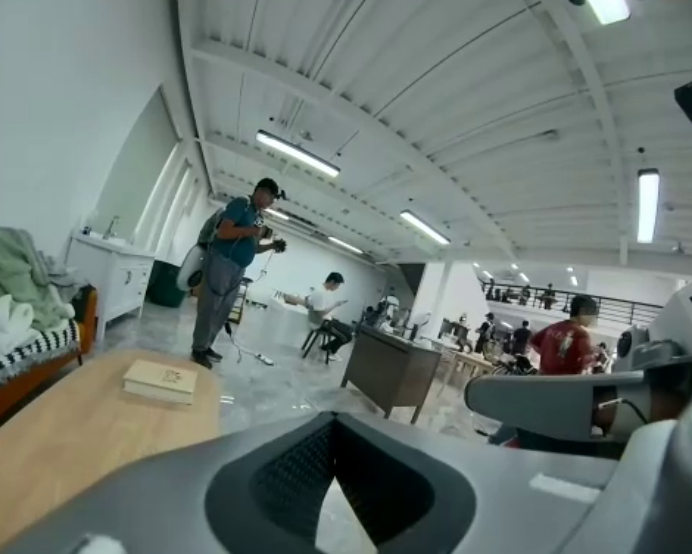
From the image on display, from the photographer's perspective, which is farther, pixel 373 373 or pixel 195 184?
pixel 195 184

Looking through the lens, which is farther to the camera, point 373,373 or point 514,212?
point 514,212

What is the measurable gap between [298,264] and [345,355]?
2.235 meters

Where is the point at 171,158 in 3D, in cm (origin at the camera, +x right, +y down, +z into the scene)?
(-255.7, -186.4, 263.8)

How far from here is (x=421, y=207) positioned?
3.606 meters

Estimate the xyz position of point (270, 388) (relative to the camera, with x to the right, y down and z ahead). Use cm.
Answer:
(-62.7, 91.7, 164.1)

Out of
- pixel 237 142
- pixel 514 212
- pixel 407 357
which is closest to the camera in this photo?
pixel 407 357

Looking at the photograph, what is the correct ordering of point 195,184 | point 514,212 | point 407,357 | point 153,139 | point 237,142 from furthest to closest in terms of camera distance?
point 195,184 → point 237,142 → point 514,212 → point 153,139 → point 407,357

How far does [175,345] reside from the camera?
170.0cm

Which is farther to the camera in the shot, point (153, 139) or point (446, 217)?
point (446, 217)

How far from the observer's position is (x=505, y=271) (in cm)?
396.0

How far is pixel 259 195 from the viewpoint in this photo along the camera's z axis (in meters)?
1.794

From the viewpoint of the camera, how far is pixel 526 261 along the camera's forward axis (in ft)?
10.648

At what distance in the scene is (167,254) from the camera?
11.823 ft

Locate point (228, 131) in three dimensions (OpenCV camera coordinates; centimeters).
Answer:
(-173.7, -227.5, 290.1)

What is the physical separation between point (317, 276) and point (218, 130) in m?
3.263

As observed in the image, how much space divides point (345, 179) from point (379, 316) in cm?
247.2

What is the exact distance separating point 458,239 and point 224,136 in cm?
452.7

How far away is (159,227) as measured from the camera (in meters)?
3.108

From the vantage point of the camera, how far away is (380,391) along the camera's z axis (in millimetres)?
1723

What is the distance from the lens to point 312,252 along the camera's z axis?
478.3cm

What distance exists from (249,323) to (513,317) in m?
4.686

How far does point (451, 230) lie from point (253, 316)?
13.730ft
